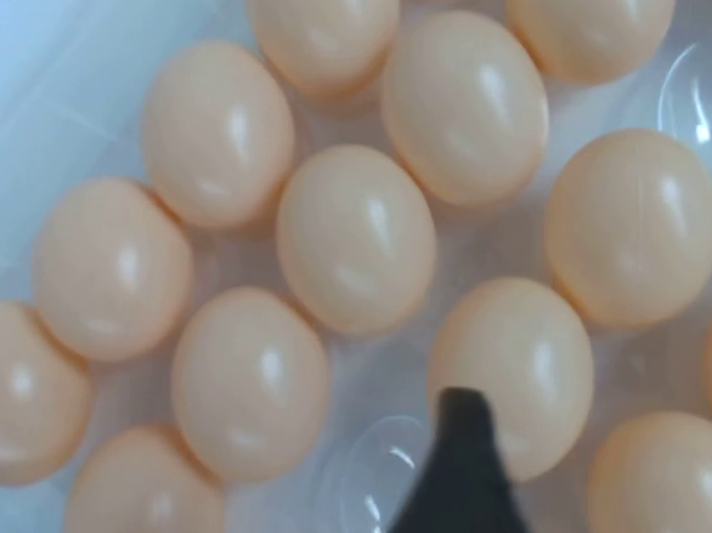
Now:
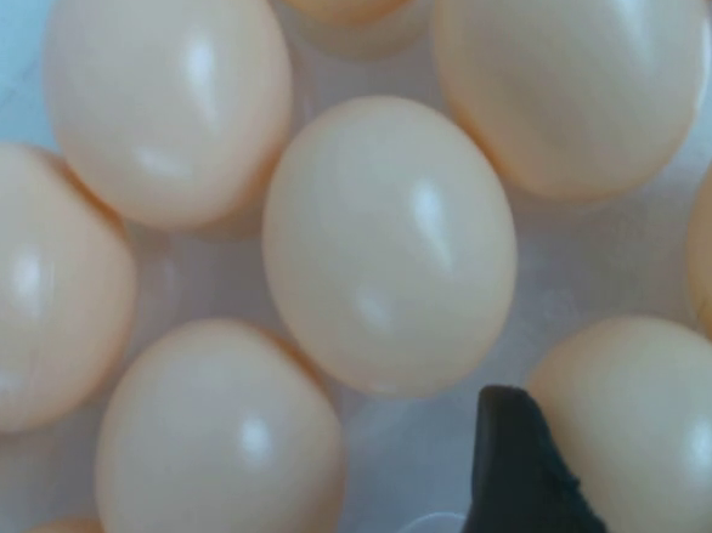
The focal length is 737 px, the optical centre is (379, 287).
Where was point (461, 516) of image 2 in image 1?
[413, 419]
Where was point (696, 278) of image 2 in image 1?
[551, 257]
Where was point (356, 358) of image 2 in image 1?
[337, 308]
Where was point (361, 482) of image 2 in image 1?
[346, 404]
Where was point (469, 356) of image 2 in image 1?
[407, 306]
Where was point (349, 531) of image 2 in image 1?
[338, 438]
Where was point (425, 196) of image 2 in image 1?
[377, 207]
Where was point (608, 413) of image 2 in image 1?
[487, 336]
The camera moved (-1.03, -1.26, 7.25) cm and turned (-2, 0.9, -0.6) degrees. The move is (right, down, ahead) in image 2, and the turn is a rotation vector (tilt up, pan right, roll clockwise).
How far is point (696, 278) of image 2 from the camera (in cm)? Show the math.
In image 1: (551, 257)
Lens distortion: small
Without the rotation = (551, 257) rotated by (2, -0.9, 0.6) degrees = (540, 233)
Parallax in x = 540 - 696 = -156 px
Pixels from centre = 540 - 379 = 161 px
Depth = (focal length * move right - pixels from centre * move ahead) / parallax = (737 * (-1.03) - 161 * 7.25) / (-156) = (-759.11 - 1167.25) / (-156) = -1926.36 / (-156) = 12.3 cm
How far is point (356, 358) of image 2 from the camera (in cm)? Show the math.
In image 1: (337, 308)
Lens distortion: small
Without the rotation = (337, 308) rotated by (2, -0.9, 0.6) degrees = (325, 282)
Parallax in y = 282 - 358 = -76 px
Pixels from centre = 282 - 287 = -5 px
Depth = (focal length * move down - pixels from centre * move ahead) / parallax = (737 * (-1.26) - (-5) * 7.25) / (-76) = (-928.62 - (-36.25)) / (-76) = -892.37 / (-76) = 11.7 cm
